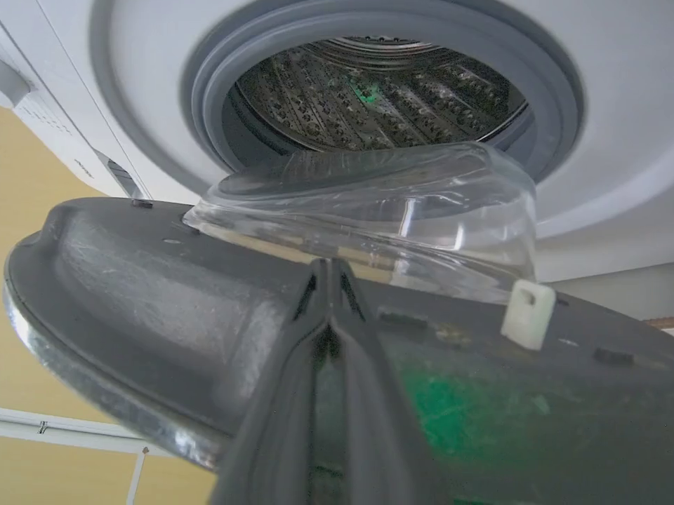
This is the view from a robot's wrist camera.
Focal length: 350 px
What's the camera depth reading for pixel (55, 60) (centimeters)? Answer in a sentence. Along the camera's viewing axis, pixel (55, 60) is 23.0cm out.
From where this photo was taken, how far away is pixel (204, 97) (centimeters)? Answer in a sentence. The distance from the camera to pixel (204, 97) is 24.9cm.
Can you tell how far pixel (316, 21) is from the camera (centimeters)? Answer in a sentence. From where the picture was taken, pixel (316, 21) is about 18.7cm away.
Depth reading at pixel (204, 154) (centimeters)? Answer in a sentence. The depth of pixel (204, 154) is 32.5cm.
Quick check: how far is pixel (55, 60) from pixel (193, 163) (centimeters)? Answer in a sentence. The distance from pixel (55, 60) to pixel (193, 163) is 13.3cm.
